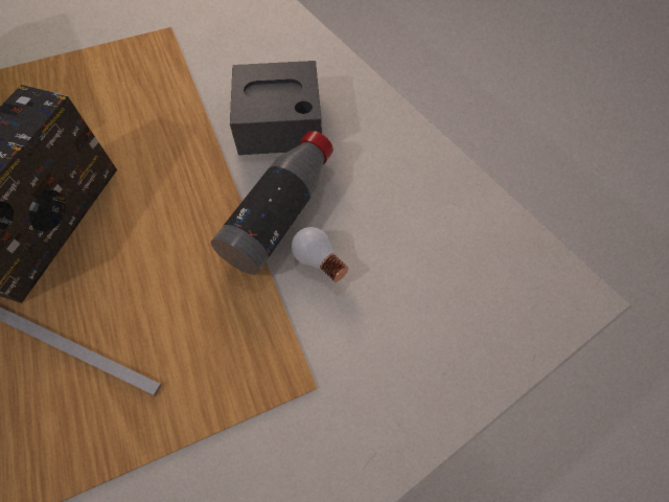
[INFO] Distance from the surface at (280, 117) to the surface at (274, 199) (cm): 9.5
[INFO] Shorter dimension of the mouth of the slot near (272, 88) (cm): 2.4
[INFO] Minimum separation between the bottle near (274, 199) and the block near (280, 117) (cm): 0.7
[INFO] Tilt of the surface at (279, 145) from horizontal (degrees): 90
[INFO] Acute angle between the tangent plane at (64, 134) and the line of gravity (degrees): 0
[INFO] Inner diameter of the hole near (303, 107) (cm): 1.7
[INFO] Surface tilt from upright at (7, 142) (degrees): 90
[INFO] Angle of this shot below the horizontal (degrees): 61
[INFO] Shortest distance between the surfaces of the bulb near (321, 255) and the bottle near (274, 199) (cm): 0.8
